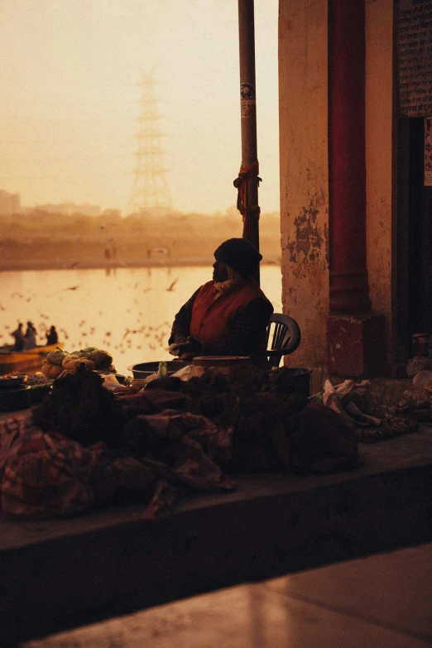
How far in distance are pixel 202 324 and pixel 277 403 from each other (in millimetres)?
1844

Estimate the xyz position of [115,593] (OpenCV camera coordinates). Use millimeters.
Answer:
(-308, 827, 2613)

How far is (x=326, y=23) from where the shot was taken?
6203 mm

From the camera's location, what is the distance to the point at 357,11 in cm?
611

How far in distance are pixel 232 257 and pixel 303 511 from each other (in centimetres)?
212

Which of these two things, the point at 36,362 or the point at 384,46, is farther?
the point at 36,362

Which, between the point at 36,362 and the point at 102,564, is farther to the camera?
the point at 36,362

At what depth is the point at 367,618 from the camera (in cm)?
250

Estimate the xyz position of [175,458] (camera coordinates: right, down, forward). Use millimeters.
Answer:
(-144, 470, 2988)

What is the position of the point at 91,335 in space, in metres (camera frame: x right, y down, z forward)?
(-5.12, 0.48, 35.00)

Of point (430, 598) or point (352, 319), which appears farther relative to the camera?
point (352, 319)

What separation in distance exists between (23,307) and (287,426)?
51494 mm

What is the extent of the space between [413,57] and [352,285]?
64.8 inches

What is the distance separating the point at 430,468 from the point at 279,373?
0.71 metres

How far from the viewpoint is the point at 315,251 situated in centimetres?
645

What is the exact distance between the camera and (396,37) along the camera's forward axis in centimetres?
598

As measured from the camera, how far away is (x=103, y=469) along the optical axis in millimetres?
2793

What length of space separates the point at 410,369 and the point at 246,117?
6.70 feet

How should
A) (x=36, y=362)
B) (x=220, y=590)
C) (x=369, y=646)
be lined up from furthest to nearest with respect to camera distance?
(x=36, y=362) → (x=220, y=590) → (x=369, y=646)

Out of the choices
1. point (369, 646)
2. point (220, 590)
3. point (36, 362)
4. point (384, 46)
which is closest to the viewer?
point (369, 646)

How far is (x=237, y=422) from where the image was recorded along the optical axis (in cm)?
317

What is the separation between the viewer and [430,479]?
3.39 meters

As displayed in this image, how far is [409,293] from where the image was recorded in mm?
6242
